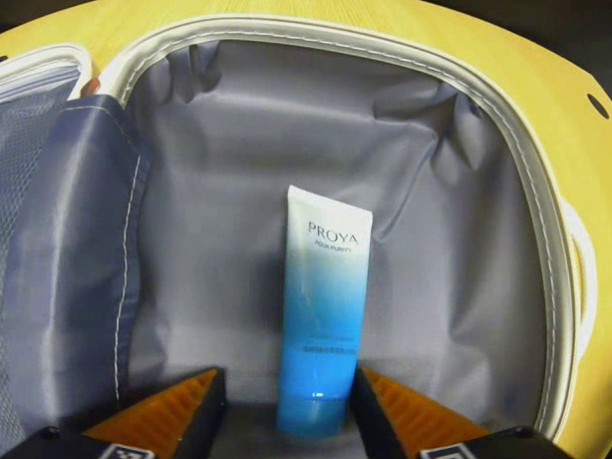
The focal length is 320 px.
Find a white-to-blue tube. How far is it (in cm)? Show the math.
Pixel: (319, 312)
Edges: (283, 311), (363, 314)
Apparent size = √((363 - 283)² + (314 - 311)²) = 80 px
Actual size ≈ 3.6 cm
Depth = focal length · actual size / apparent size = 320 · 3.6 / 80 = 14.4 cm
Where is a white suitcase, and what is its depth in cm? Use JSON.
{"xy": [560, 302], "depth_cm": 10.7}
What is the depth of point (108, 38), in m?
0.201
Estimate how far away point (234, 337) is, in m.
0.147
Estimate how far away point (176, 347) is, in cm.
14.0
